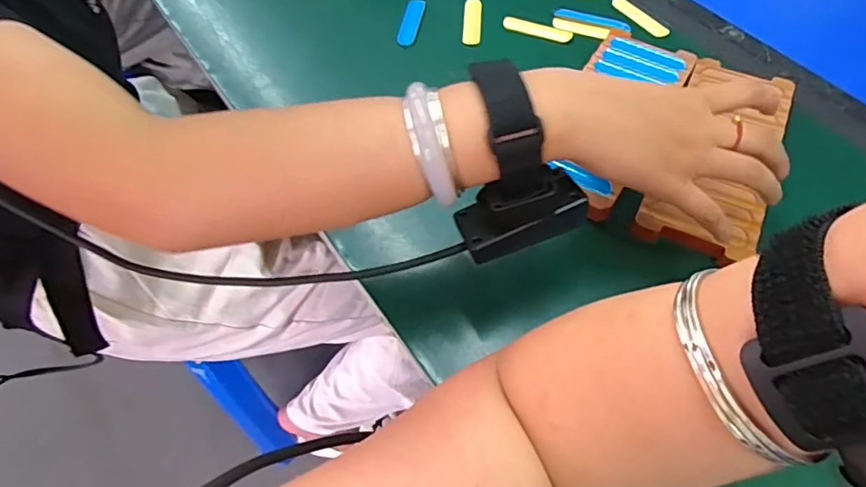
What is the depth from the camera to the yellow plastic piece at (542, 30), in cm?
46.7
